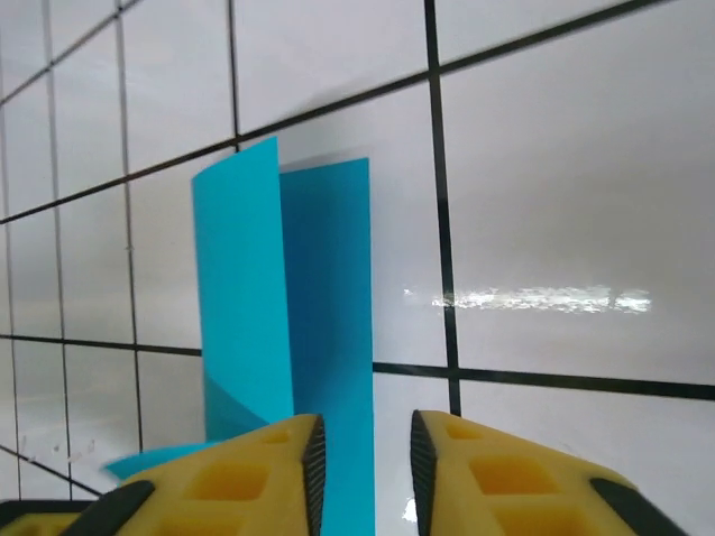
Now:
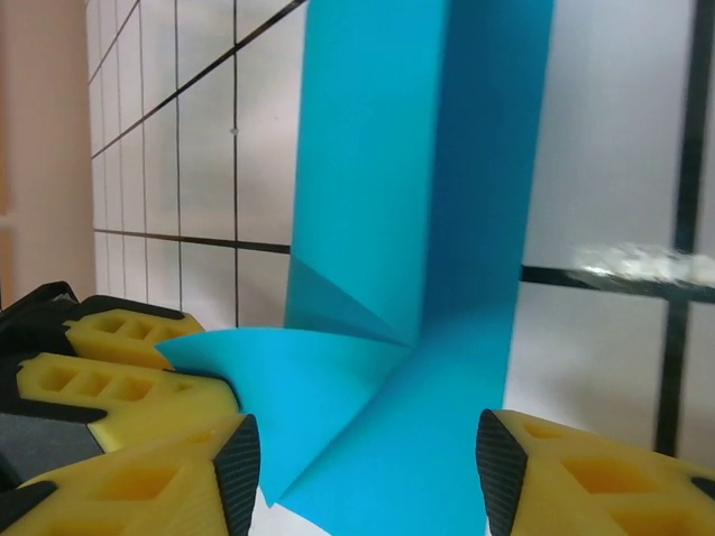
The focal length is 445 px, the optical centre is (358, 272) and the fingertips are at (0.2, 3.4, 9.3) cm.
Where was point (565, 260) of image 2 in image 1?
[394, 358]
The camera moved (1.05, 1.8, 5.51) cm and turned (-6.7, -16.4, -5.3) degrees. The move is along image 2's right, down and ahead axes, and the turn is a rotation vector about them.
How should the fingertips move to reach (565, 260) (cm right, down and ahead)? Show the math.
In image 1: (394, 358)
Lens distortion: small
Corrected for the turn = (394, 358) rotated by (6.7, 16.4, 5.3) degrees = (521, 318)
Disparity in y = 318 - 260 = 58 px
Pixels from centre = 318 - 272 = 46 px
Depth = (focal length * move down - pixels from centre * move ahead) / disparity = (445 * 1.8 - 46 * 5.51) / 58 = (801 - 253.46) / 58 = 547.54 / 58 = 9.4 cm
Right of the camera = (x - centre x) * depth / focal length = (565 - 358) * 9.4 / 445 = 4.4 cm
Down from the camera = (y - centre y) * depth / focal length = (260 - 272) * 9.4 / 445 = -0.3 cm
From the fingertips = (right, down, depth) - fingertips = (4.4, -0.3, 9.4) - (0.2, 3.4, 9.3) = (4.2, -3.7, 0.1) cm
Is that point where the fingertips would close? no
